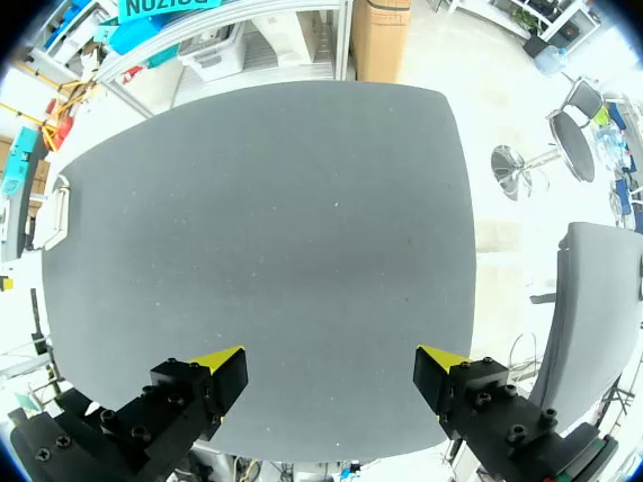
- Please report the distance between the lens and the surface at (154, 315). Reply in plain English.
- Measured from the camera, the surface at (154, 315) is 33.0 centimeters away.
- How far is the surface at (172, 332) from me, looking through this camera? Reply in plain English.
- From the viewpoint of this photo, the surface at (172, 332) is 32.6 centimeters away.
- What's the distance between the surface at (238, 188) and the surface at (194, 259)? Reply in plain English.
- Measured point to point, the surface at (238, 188) and the surface at (194, 259) are 13.0 centimeters apart.
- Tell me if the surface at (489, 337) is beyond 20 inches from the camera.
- Yes
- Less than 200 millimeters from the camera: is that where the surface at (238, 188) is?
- No
